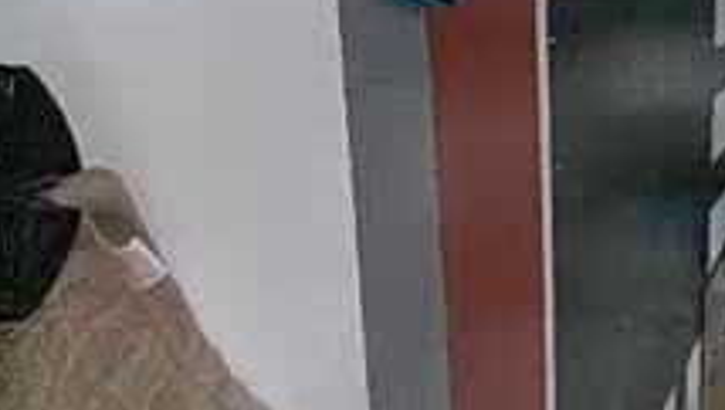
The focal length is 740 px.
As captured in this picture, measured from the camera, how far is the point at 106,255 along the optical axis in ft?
0.918

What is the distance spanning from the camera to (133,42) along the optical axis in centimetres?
29.5

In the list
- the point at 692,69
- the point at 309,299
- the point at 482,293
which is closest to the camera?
the point at 309,299

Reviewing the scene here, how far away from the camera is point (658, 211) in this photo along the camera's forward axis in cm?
479.3

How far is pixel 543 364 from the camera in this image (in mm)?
3162

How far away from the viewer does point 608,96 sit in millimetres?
3683

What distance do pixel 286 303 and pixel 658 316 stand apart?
507.5 cm

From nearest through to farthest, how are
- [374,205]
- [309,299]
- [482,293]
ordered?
[309,299] < [374,205] < [482,293]

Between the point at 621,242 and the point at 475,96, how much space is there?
200.6 centimetres

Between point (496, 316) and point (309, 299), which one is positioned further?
point (496, 316)

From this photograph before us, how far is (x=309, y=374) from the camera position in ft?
1.339

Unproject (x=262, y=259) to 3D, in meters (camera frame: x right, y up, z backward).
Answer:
(-0.051, -0.027, -0.369)

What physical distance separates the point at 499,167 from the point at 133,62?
2413 mm

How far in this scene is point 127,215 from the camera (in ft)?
0.942

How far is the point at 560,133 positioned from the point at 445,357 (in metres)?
1.248

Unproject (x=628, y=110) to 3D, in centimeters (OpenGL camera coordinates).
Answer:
(142.6, 51.2, -401.6)

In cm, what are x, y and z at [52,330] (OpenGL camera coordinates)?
(-11.3, -4.6, -26.2)

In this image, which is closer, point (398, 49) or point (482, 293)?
point (398, 49)

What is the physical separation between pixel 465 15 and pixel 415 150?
524 mm

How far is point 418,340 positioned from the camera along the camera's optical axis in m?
2.204

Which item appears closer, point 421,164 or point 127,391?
point 127,391

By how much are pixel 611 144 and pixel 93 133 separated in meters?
3.758

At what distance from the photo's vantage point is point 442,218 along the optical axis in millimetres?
2284
